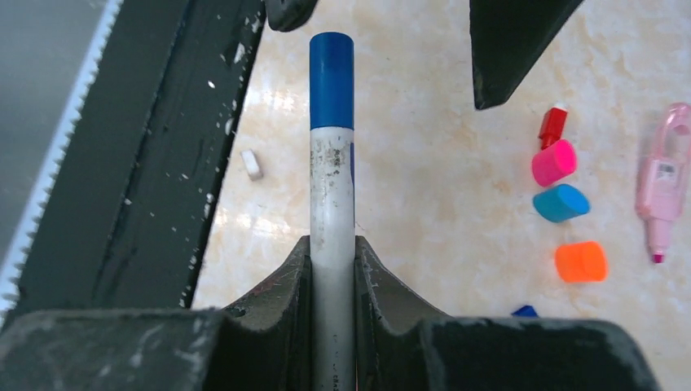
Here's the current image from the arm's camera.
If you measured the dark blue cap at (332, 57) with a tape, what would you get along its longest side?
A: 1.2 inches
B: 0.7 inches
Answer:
A
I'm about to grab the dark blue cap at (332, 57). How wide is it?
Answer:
0.6 inches
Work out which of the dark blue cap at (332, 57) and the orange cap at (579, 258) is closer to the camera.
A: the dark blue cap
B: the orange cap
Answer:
A
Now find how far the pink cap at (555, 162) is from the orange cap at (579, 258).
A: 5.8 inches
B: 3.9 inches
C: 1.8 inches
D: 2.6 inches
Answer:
D
